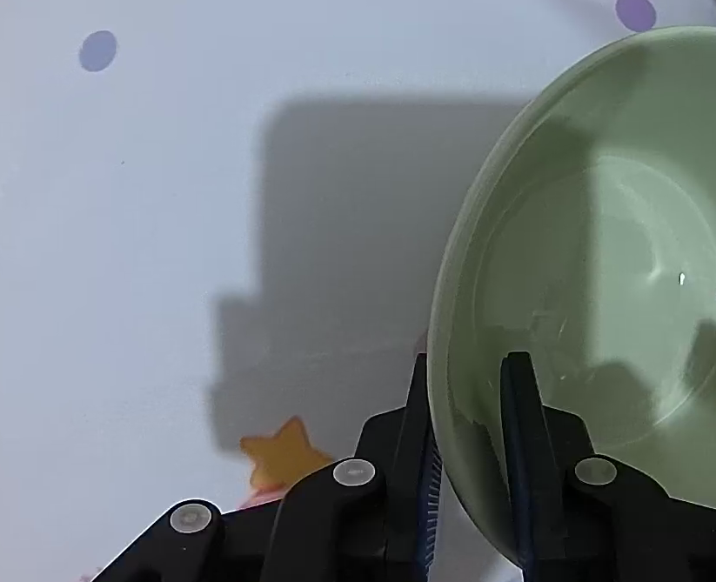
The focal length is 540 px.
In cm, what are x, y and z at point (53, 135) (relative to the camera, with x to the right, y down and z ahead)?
(-10.9, -4.9, 16.2)

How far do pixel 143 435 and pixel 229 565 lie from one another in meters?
0.110

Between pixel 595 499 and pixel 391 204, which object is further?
pixel 391 204

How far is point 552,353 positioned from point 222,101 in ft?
0.410

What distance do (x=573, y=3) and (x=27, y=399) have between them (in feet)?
0.791

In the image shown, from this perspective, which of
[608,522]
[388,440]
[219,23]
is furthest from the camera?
[219,23]

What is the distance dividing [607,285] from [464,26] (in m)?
0.094

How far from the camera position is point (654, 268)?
5.36 inches

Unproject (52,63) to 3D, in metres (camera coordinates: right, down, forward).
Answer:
(-0.115, -0.075, 0.159)

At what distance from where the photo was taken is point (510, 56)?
0.516 feet

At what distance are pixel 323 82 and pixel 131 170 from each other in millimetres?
68

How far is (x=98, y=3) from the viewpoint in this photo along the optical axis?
15.7cm

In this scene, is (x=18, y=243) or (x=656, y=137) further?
(x=18, y=243)

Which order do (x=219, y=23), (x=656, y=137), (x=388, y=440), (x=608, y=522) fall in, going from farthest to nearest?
(x=219, y=23) > (x=656, y=137) > (x=388, y=440) > (x=608, y=522)

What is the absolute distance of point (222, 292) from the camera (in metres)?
0.165

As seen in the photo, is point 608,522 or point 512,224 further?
point 512,224

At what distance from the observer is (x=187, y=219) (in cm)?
16.3

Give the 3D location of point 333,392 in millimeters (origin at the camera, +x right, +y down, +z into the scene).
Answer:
(-8, 32, 167)

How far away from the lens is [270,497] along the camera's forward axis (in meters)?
0.170

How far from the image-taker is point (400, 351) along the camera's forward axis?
166 millimetres

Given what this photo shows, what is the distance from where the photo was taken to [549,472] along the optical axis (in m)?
0.080

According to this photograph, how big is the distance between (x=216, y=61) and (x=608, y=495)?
160 mm

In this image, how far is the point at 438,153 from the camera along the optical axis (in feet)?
0.527
